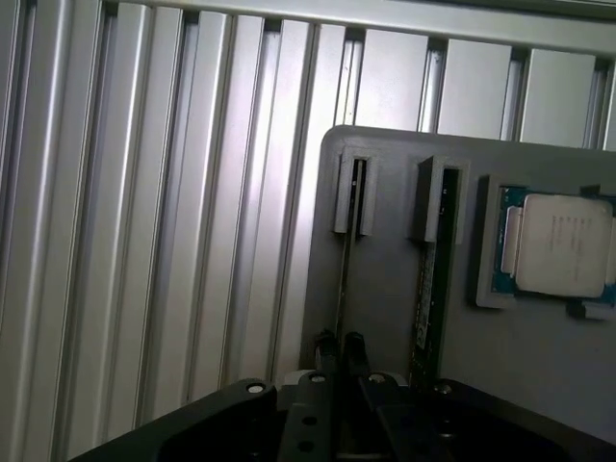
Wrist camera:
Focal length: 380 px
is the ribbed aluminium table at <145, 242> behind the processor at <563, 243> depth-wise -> yes
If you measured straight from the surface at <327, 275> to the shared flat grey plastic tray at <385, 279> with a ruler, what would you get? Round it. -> Looks like 3 cm.
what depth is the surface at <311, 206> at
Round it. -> Somewhere near 18 cm.
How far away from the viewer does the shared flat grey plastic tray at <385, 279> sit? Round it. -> It's roughly 17 cm from the lens.
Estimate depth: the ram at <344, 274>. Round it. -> 16 cm or so.
